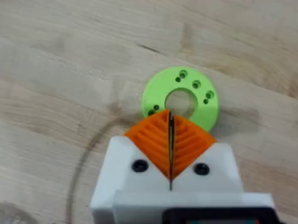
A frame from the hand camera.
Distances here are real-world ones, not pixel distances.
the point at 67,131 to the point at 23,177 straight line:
2.7 inches
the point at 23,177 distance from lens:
10.4 inches
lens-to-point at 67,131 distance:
10.5 inches
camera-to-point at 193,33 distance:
10.9 inches
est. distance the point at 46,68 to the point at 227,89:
8.5 inches
